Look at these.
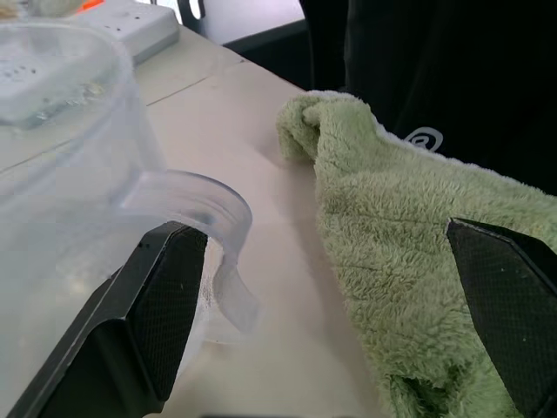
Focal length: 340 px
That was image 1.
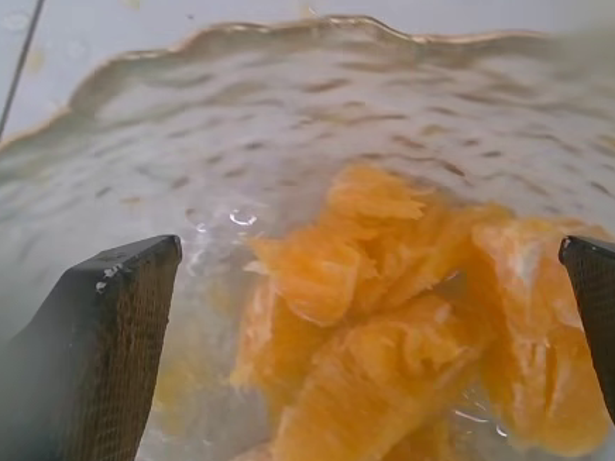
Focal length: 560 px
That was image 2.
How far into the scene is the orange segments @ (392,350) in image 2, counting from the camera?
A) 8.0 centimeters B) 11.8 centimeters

B) 11.8 centimeters

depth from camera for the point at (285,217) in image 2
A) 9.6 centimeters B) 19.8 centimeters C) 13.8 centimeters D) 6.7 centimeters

C) 13.8 centimeters

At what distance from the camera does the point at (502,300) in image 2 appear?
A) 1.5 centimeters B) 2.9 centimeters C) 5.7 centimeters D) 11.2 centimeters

D) 11.2 centimeters

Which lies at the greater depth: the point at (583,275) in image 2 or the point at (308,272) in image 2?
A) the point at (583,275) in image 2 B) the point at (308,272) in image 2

B) the point at (308,272) in image 2

